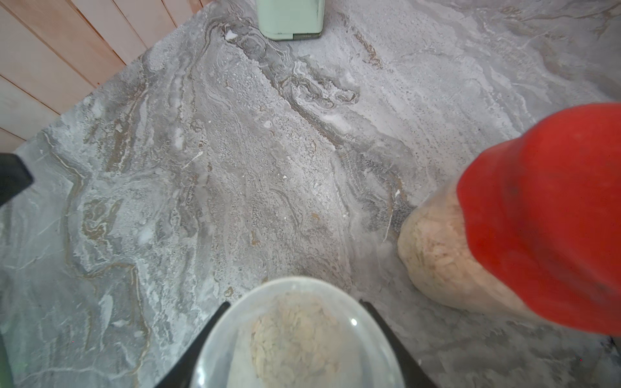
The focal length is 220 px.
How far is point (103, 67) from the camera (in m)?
0.380
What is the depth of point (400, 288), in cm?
17.6
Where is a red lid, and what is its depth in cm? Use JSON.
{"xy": [540, 188], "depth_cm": 6.5}
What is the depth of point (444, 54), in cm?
26.0
